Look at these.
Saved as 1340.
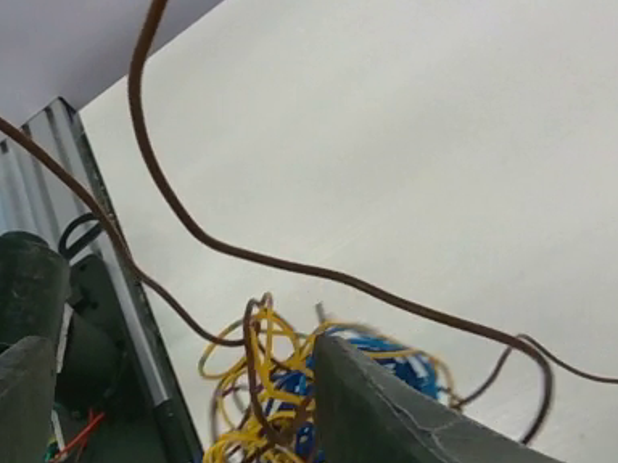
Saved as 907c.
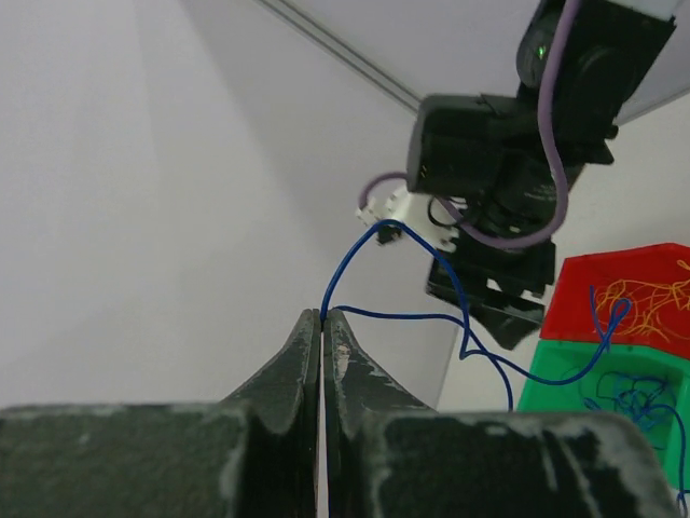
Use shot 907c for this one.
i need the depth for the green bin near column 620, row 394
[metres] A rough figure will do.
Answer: 0.55
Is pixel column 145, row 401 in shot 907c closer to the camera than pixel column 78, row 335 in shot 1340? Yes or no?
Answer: no
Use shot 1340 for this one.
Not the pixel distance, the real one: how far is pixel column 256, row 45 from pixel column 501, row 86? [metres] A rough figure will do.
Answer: 0.21
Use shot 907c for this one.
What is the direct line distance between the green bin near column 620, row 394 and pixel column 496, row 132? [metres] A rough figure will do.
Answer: 0.41
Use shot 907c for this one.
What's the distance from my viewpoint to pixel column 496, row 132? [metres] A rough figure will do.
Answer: 0.30
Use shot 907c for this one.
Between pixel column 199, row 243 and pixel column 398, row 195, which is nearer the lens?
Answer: pixel column 398, row 195
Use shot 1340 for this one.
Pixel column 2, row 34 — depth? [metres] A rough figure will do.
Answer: 0.60
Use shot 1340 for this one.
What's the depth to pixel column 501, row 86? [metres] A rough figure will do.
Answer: 0.47
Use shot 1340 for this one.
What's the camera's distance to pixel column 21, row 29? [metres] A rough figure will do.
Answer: 0.60
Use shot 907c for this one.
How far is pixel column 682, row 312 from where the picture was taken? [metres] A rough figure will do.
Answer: 0.50
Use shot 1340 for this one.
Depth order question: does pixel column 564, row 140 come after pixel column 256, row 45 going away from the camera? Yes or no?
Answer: no
